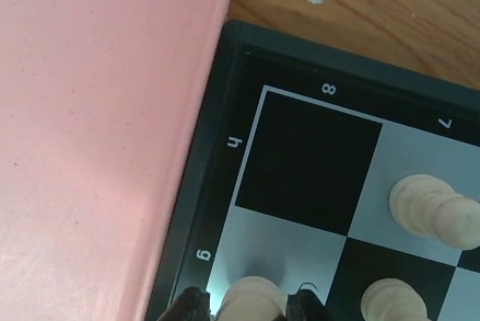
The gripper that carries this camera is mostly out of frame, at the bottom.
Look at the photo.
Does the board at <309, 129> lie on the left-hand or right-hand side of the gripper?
Right.

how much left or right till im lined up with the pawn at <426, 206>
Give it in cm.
4.0 cm right.

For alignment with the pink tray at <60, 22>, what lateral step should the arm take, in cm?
5.6 cm left.

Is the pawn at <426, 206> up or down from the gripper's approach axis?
Up.

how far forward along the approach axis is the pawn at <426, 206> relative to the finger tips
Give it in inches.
0.5 in.

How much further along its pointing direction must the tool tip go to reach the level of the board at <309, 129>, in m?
0.034 m.

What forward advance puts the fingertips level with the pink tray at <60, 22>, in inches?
2.2 in.

